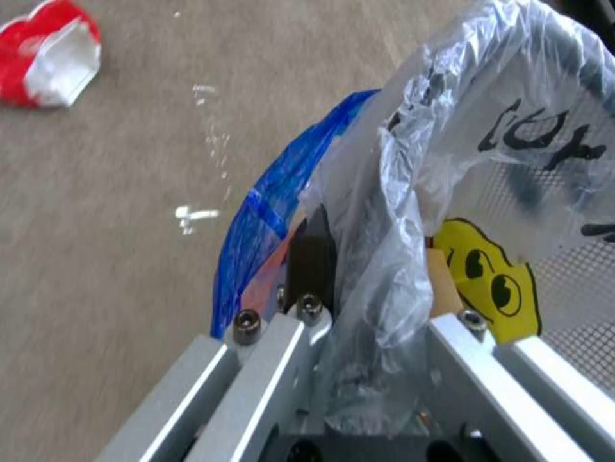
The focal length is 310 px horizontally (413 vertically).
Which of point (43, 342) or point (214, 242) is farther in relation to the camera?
point (214, 242)

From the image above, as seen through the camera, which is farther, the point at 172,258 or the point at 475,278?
the point at 172,258

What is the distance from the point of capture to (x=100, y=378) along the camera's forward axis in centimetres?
34.2

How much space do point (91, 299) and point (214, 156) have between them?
22.2 centimetres

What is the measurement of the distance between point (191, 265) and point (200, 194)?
3.30 inches

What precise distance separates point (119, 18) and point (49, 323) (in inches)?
13.76

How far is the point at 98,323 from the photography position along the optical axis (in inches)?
13.99

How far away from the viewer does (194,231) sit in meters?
0.439

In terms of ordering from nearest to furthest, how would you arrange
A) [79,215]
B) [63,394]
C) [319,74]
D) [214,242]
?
1. [63,394]
2. [79,215]
3. [214,242]
4. [319,74]

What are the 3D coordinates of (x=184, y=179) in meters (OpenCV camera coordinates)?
(-0.179, -0.055, 0.454)

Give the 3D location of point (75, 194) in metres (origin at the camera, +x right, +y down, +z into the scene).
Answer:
(-0.283, -0.034, 0.380)

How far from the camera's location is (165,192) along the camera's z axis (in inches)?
17.15

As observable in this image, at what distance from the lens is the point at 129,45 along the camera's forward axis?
47.2cm

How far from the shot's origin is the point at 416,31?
964 millimetres

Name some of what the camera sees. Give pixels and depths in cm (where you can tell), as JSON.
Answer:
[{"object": "red wrapper", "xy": [48, 61], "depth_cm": 38.3}, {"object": "trash bin", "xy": [269, 205]}]

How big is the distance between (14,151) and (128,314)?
19.3 cm

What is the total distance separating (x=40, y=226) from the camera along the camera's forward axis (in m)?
0.354

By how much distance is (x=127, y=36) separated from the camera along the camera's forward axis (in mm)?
475
